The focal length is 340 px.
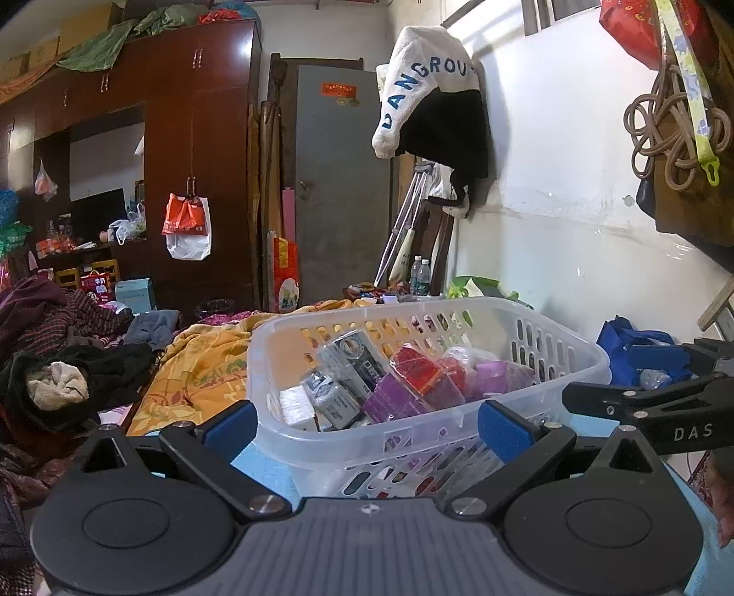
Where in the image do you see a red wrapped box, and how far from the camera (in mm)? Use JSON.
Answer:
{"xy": [425, 372], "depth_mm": 235}

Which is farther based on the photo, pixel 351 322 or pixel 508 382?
pixel 351 322

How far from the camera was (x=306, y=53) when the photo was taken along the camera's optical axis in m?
2.175

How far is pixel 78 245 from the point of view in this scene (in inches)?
78.67

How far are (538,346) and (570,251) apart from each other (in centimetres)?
71.1

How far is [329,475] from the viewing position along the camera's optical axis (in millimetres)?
191

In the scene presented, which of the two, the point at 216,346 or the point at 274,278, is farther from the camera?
the point at 274,278

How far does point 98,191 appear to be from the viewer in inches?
83.80

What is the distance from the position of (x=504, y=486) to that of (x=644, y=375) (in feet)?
2.319

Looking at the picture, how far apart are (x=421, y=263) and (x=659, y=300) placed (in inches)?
47.07

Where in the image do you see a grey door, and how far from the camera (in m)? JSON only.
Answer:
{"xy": [340, 184], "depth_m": 2.528}

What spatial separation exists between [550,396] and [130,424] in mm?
1018

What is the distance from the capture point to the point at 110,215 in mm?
2100

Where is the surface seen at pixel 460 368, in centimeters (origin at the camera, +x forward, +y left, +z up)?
(29.4, -8.3, -3.8)

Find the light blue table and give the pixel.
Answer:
(271, 468)

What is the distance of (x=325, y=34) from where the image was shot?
212.3cm

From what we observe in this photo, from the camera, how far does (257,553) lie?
0.049m

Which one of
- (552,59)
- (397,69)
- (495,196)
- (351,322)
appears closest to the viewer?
(351,322)

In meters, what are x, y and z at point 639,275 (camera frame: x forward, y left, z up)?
(0.616, -0.648, 0.119)

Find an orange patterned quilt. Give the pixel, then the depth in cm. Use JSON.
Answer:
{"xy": [202, 367], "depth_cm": 98.5}

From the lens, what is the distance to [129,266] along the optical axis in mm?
2076
